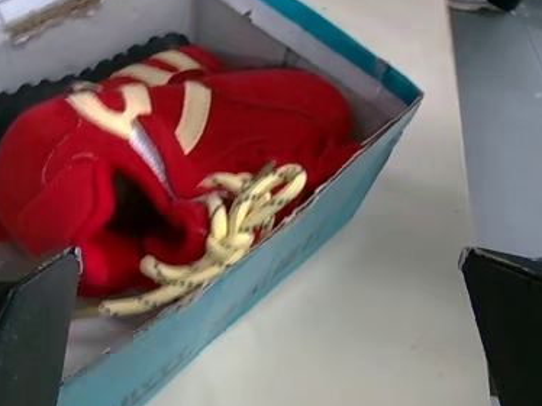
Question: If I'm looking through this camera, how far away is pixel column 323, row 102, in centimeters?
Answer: Looks like 23.4cm.

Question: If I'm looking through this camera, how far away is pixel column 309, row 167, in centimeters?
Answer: Looks like 21.6cm.

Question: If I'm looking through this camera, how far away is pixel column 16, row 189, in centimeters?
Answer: Looks like 17.9cm.

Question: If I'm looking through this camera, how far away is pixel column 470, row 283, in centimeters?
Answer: Looks like 10.6cm.

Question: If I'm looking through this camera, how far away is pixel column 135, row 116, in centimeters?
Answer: Looks like 19.5cm.

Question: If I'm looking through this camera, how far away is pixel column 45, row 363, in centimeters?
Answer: Looks like 8.0cm.

